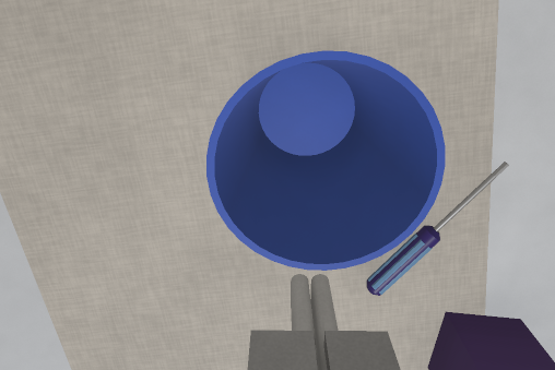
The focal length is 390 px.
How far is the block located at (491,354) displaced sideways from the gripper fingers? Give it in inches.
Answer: Right 4.8 in.
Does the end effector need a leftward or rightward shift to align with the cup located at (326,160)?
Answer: Right.
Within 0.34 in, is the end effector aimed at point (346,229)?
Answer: No.
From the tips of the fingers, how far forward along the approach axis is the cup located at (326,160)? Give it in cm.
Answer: About 9.8 cm.
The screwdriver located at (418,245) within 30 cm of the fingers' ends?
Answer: Yes.
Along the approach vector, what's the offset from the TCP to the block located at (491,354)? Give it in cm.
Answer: About 8.2 cm.
